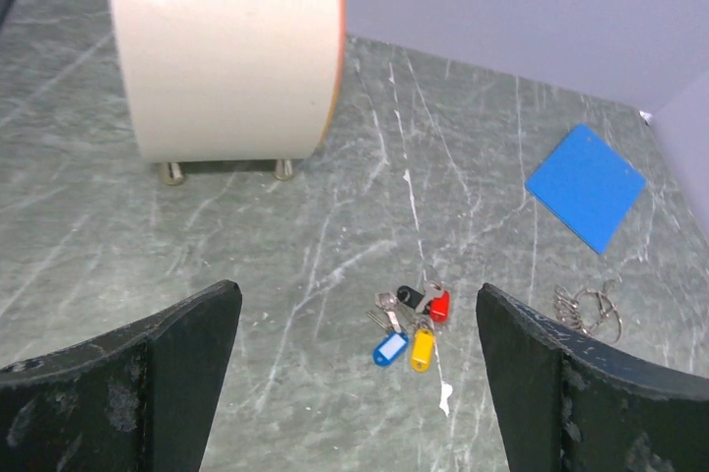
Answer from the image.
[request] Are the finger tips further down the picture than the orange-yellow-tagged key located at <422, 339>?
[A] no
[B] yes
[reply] A
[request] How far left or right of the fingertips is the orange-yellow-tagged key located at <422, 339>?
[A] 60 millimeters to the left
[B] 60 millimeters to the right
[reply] B
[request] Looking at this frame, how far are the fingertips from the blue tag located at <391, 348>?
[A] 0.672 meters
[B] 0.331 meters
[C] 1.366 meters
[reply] B
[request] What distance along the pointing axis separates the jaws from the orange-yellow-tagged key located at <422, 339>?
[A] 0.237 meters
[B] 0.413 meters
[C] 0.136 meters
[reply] C
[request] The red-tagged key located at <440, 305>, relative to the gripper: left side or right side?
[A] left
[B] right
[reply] B
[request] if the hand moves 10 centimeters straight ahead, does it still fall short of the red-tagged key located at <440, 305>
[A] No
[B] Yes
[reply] B
